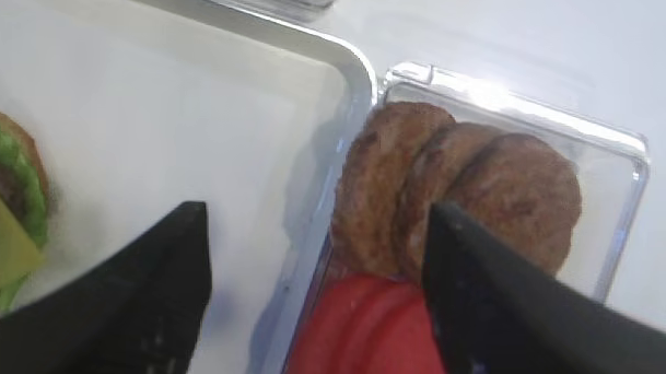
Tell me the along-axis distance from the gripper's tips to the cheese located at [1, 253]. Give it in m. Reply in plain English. Looking down the gripper's axis, the fingertips are behind the cheese located at [1, 253] by 0.113 meters.
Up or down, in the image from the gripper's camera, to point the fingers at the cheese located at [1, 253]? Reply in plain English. In the wrist camera image, pointing straight at the cheese located at [1, 253] requires the gripper to move down.
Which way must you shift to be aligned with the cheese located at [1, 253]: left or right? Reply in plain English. With the gripper as reference, the cheese located at [1, 253] sits to the left.
